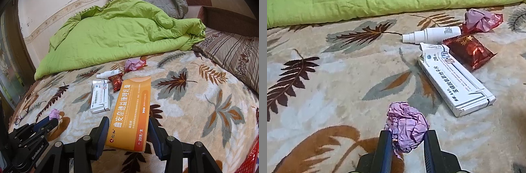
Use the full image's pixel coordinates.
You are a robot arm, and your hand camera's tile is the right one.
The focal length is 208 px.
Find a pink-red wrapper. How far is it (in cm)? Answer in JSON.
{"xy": [481, 20], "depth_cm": 34.2}
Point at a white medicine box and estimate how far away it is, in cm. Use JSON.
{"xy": [453, 83], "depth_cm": 24.5}
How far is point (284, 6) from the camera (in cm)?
41.6
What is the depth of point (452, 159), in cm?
9.5
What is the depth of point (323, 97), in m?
0.248
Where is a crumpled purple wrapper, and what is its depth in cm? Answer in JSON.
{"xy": [407, 126], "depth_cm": 12.0}
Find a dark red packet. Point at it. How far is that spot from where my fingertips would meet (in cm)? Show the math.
Where the fingertips would meet: pixel (408, 137), depth ≈ 13.1 cm
Dark red packet: pixel (470, 50), depth ≈ 28.6 cm
Forward = object depth - fingertip depth = 28.6 - 13.1 = 15.5 cm
Right of the fingertips ≈ 9.0 cm
Down from the fingertips ≈ -8.1 cm
Distance = √(forward² + right² + down²) = √(15.5² + 9.0² + (-8.1)²) = 19.7 cm
